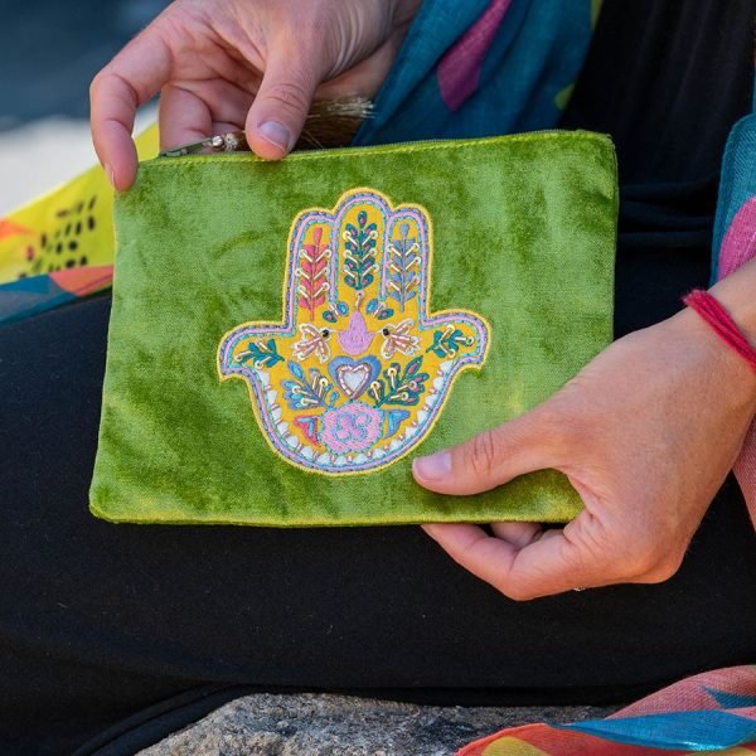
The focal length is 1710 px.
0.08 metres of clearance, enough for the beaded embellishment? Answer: nope
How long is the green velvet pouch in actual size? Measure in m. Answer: 0.221
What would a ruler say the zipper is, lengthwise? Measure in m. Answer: 0.193
